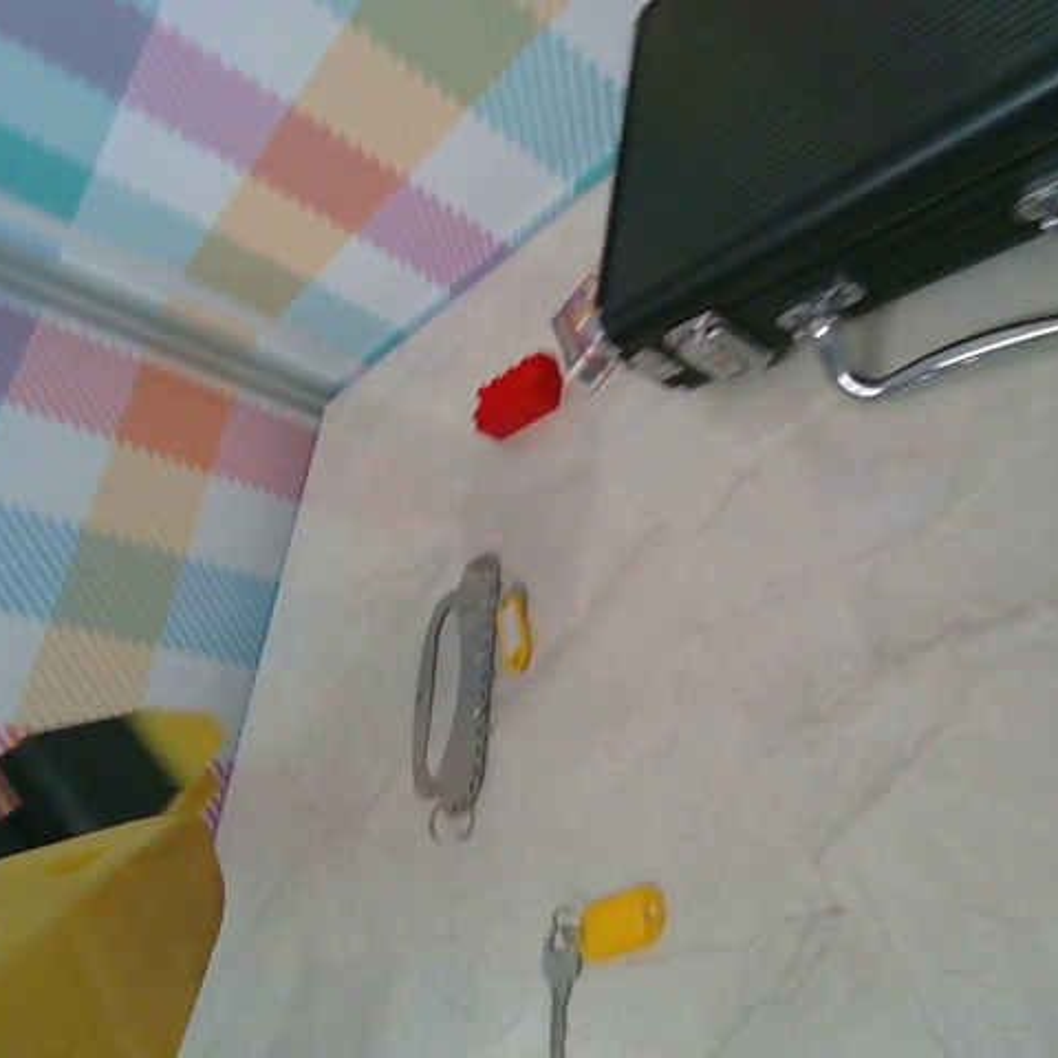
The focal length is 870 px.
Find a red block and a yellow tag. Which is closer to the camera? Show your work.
Red block: at (523, 395), depth ~ 51.2 cm
Yellow tag: at (622, 924), depth ~ 33.7 cm
Depths: 33.7 < 51.2
Closer to the camera: yellow tag
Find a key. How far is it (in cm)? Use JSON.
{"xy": [563, 942], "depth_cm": 36.2}
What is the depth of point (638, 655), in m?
0.39
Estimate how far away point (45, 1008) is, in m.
0.07
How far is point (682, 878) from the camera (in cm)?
32.5
